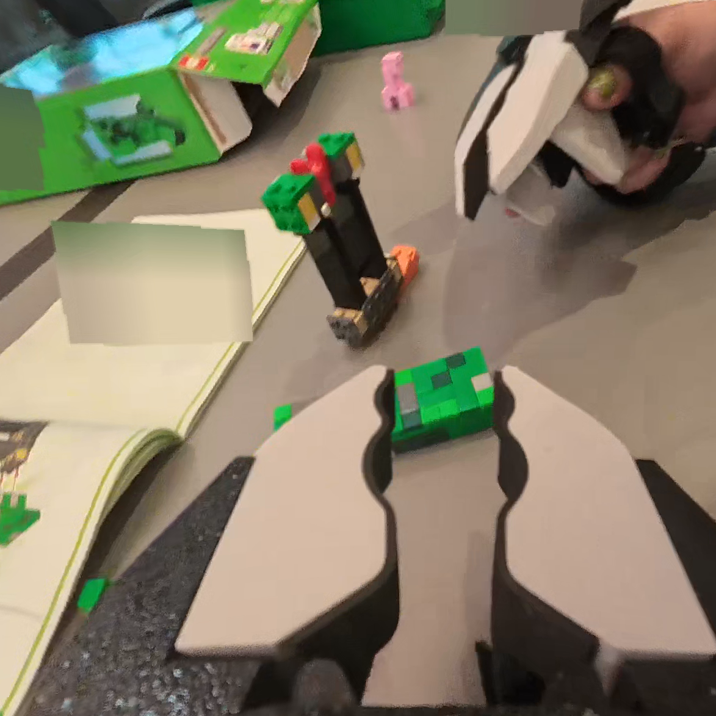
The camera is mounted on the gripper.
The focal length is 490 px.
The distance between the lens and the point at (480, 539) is 0.169 m.
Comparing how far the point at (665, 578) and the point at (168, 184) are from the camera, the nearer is the point at (665, 578).
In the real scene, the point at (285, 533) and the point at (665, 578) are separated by 0.058 m, point to point.
